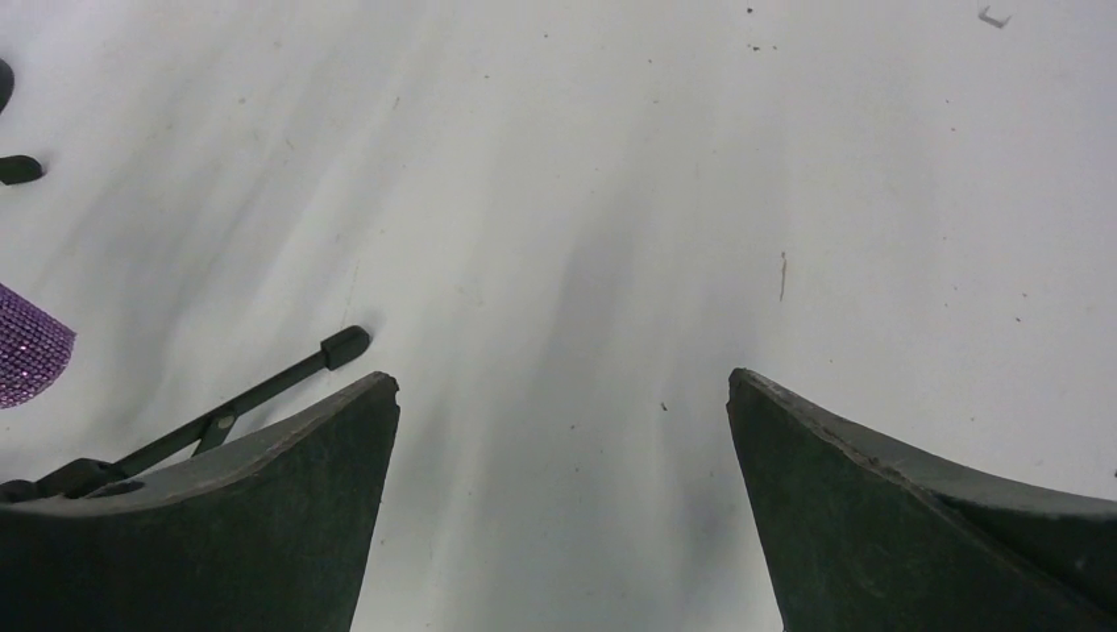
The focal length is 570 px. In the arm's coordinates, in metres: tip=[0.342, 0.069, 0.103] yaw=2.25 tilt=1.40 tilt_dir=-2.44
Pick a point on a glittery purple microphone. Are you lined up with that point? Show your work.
Glittery purple microphone: at (36, 339)
Going straight down, the gripper lands at: (590, 471)
Error right in the image ~ -0.188 m
Error up in the image ~ 0.033 m
Image right, in the arm's axes = (cos(yaw), sin(yaw)) = (cos(2.25), sin(2.25)) = (-0.628, 0.778)
Image up, in the arm's axes = (-sin(yaw), cos(yaw)) = (-0.778, -0.628)
Move = error right * image right + error up * image up = -0.188 * (-0.628, 0.778) + 0.033 * (-0.778, -0.628) = (0.092, -0.167) m
Target = tip + move = (0.342, 0.069) + (0.092, -0.167) = (0.434, -0.098) m
Length of the move = sqrt(0.092**2 + (-0.167)**2) = 0.191 m
Lined up (within 0.02 m)? 0.191 >= 0.02, so no
